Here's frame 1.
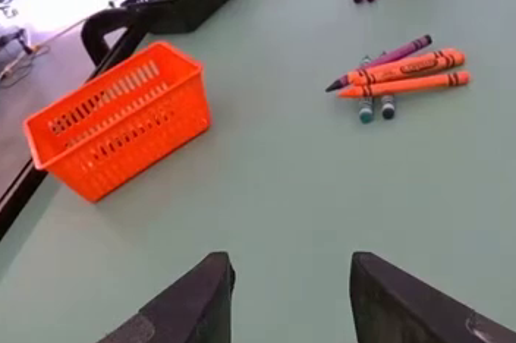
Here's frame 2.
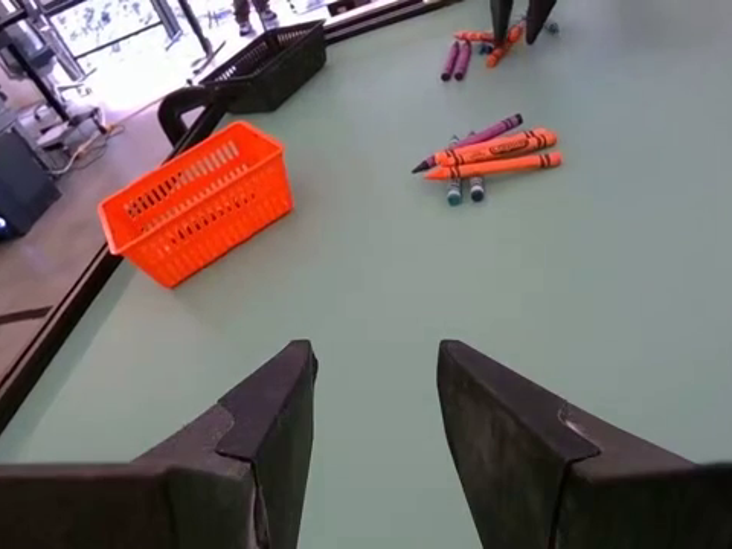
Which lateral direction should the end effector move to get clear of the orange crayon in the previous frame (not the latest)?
Left
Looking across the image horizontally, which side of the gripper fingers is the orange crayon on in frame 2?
Right
